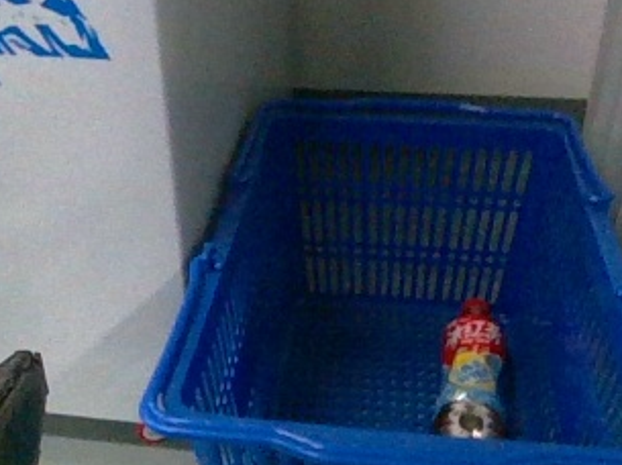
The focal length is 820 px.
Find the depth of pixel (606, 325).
58.1 cm.
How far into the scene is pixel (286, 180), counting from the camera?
83.2 cm.
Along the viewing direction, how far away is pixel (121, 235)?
62.3 cm.
